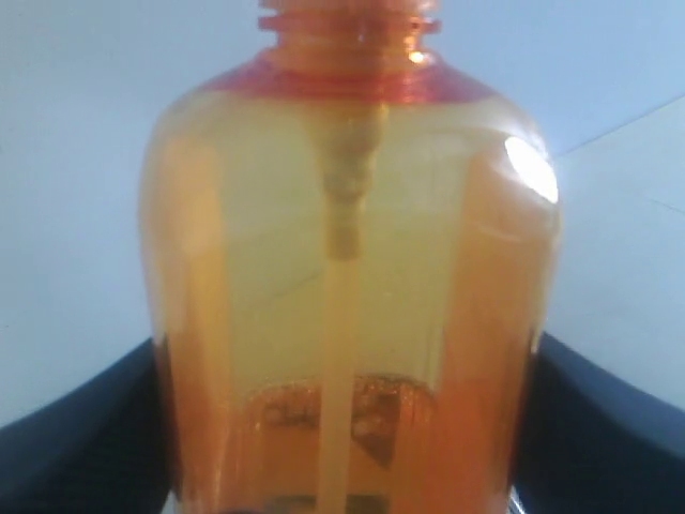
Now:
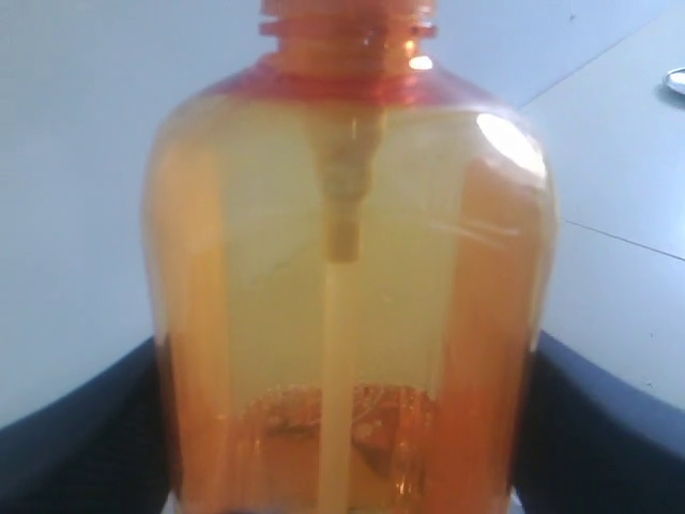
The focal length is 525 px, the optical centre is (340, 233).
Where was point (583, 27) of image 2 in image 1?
out of view
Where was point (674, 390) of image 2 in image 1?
out of view
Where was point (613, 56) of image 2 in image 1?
out of view
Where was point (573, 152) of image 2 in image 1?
out of view
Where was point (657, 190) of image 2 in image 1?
out of view
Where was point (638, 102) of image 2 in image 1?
out of view
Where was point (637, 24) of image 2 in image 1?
out of view
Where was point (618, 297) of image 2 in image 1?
out of view
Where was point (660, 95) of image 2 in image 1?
out of view
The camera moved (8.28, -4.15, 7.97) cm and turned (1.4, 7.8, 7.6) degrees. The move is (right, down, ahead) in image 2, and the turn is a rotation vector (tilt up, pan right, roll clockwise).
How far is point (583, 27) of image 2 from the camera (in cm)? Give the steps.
Same point in image 1: out of view, so can't triangulate
Depth by eye ≈ 111.5 cm
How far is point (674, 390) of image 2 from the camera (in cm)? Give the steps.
Same point in image 1: out of view, so can't triangulate
Depth by eye ≈ 47.3 cm
